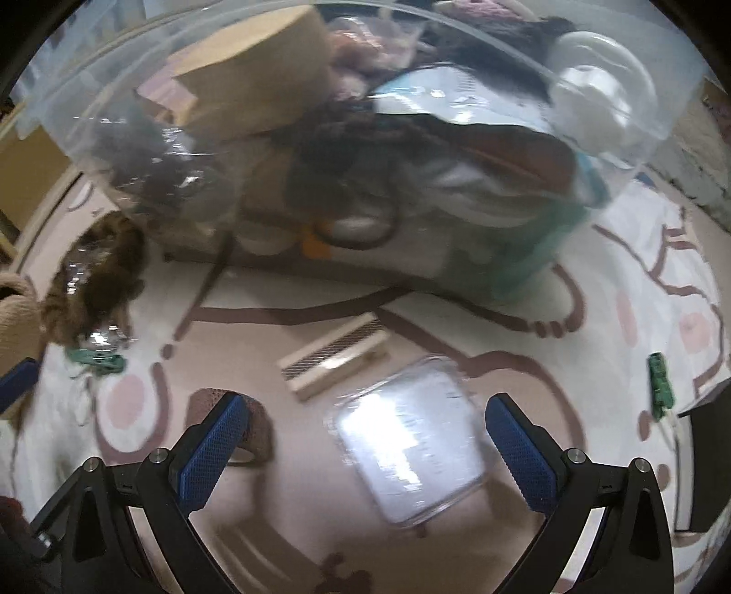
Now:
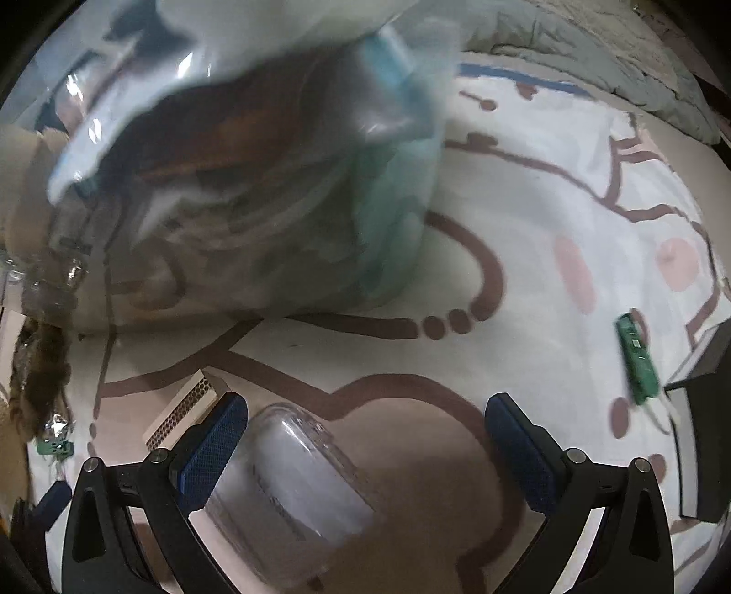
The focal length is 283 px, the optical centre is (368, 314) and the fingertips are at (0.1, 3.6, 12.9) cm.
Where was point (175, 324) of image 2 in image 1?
[325, 271]
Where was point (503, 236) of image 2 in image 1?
[587, 282]
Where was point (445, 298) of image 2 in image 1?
[548, 312]
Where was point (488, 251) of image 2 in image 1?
[577, 289]
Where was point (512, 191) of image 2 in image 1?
[594, 251]
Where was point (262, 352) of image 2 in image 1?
[414, 315]
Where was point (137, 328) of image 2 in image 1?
[266, 265]
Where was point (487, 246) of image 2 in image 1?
[577, 286]
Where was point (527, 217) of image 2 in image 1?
[602, 272]
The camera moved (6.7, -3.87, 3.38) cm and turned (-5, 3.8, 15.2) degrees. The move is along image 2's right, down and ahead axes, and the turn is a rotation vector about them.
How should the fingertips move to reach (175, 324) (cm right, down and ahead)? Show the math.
Same point in image 1: (325, 271)
Lens distortion: too large to triangulate
Depth by eye ~ 13.9 cm
Right of the camera ~ -11.4 cm
Down from the camera ~ 0.6 cm
Offset = (right, down, depth) - fingertips = (-11.4, 0.6, 13.9) - (0.1, 3.6, 12.9) = (-11.5, -3.0, 1.0) cm
If I closed now, would that point be between the fingertips? no
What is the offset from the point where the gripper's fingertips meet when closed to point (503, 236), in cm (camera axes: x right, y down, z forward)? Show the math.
Same point in image 1: (587, 282)
Lens distortion: too large to triangulate
Depth by eye ~ 14.1 cm
Right of the camera ~ 7.6 cm
Down from the camera ~ -4.4 cm
Offset = (right, down, depth) - fingertips = (7.6, -4.4, 14.1) - (0.1, 3.6, 12.9) = (7.5, -8.0, 1.2) cm
If I closed now, would that point be between the fingertips? no
